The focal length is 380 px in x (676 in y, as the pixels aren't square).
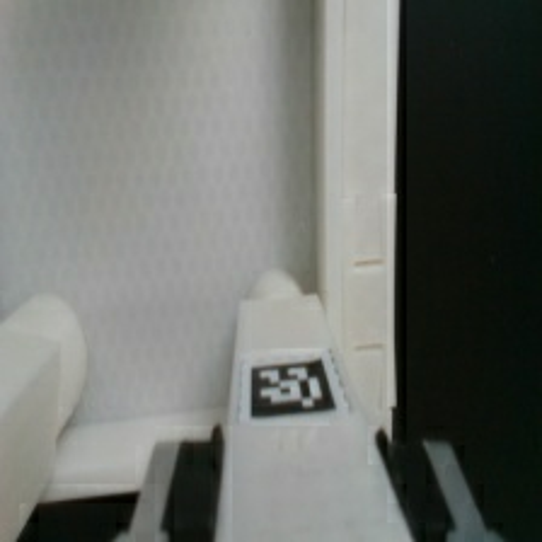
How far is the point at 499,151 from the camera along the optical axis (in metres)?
0.179

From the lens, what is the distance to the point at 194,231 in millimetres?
173

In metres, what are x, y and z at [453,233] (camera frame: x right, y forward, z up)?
(0.085, 0.182, 0.009)

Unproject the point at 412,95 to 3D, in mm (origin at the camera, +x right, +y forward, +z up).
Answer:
(62, 173, 44)

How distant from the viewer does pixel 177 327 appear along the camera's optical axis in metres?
0.178

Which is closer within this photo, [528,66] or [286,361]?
[286,361]

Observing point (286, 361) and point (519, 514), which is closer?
point (286, 361)

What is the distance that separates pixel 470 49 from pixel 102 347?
0.604 ft

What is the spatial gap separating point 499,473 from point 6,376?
0.732 ft

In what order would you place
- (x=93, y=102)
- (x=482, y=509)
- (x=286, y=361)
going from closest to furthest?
(x=286, y=361) → (x=93, y=102) → (x=482, y=509)

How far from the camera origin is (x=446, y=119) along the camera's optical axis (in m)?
0.175

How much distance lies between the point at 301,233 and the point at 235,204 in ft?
0.101

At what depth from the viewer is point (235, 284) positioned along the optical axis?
0.177 m

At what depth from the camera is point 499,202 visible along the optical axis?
0.182 metres

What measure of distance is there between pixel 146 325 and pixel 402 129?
0.129 m

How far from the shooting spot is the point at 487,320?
0.188 m

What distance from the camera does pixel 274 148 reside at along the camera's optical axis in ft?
0.560

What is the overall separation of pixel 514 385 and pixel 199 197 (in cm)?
16.4

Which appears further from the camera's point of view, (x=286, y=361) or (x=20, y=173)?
(x=20, y=173)

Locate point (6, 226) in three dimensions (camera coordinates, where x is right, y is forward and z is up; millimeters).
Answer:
(-119, 169, 10)

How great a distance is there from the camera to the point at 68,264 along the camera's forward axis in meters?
0.172

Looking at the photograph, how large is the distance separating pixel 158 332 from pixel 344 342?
8.6cm

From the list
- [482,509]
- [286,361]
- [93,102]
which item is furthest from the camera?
[482,509]
